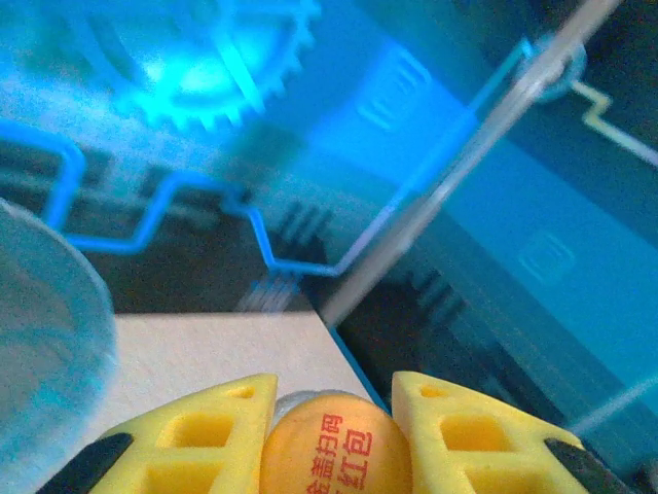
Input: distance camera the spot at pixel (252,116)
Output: Approx. 543 mm.
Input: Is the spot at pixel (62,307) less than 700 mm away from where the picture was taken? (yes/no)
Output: Yes.
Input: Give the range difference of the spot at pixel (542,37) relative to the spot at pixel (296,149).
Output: Approx. 116 mm.
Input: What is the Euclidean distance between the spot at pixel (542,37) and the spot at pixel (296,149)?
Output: Approx. 522 mm.
